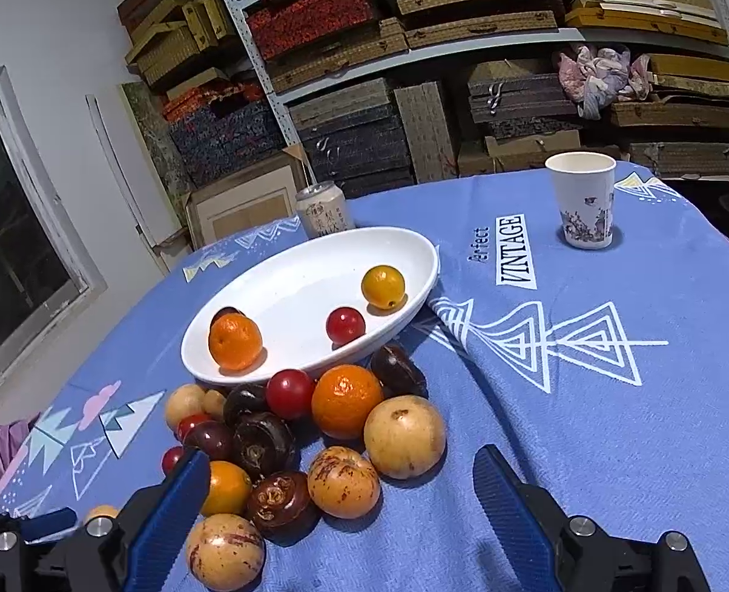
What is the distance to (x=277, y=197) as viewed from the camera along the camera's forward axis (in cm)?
141.9

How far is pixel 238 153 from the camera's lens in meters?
1.528

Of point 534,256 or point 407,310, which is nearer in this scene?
point 407,310

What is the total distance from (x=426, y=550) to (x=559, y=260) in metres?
0.280

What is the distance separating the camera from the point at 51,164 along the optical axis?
1009 millimetres

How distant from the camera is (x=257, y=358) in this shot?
31.7cm

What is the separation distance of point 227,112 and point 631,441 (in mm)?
1855

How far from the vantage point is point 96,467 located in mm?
262

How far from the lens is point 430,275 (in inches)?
11.53

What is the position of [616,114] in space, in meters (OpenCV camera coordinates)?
(0.804, -0.616, 0.893)

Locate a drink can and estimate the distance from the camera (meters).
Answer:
(321, 211), 0.455 meters

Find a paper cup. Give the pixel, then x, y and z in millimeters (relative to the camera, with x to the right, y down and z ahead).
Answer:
(582, 199), at (200, -96, 295)

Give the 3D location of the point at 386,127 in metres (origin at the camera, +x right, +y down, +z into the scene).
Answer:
(0.088, -0.634, 1.298)

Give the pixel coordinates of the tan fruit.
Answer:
(100,512)

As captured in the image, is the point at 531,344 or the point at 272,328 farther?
the point at 272,328

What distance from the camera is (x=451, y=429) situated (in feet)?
0.667

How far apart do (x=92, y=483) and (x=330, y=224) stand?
1.308 feet

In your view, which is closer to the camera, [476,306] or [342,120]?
[476,306]

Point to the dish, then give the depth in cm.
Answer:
[280, 288], 43.1 cm

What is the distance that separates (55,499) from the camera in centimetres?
23.4

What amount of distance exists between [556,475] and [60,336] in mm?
1521
